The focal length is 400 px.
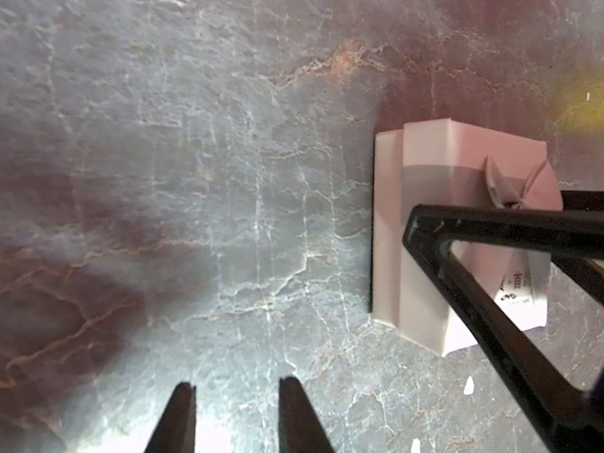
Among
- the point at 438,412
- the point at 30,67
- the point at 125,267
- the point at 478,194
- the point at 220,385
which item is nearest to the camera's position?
the point at 30,67

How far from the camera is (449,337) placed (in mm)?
158

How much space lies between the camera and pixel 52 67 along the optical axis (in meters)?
0.088

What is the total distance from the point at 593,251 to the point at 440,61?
123 millimetres

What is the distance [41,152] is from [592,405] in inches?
5.57

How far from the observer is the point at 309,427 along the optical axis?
84 millimetres

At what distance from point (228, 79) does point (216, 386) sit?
90 mm

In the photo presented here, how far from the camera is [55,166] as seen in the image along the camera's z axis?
9.1 centimetres

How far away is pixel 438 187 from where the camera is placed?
15.4cm

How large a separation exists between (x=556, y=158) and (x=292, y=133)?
236 millimetres

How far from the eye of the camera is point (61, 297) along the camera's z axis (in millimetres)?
95

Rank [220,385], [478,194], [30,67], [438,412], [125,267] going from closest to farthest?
[30,67] < [125,267] < [220,385] < [478,194] < [438,412]

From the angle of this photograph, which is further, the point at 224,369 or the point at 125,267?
the point at 224,369

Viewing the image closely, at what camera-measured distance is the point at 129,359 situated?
0.108 metres

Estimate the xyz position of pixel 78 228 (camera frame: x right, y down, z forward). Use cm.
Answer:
(-5.7, 0.1, 9.6)

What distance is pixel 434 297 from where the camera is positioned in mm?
158

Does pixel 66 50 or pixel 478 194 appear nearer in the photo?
pixel 66 50

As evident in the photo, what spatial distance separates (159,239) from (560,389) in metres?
0.112

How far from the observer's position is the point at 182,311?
0.387 ft

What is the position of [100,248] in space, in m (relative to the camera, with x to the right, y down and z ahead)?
(-0.053, 0.006, 0.100)

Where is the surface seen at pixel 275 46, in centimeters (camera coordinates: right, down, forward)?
(-0.9, -5.9, 13.4)

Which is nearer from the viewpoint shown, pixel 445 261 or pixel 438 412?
pixel 445 261

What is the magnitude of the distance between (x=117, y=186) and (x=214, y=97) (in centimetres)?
4.0
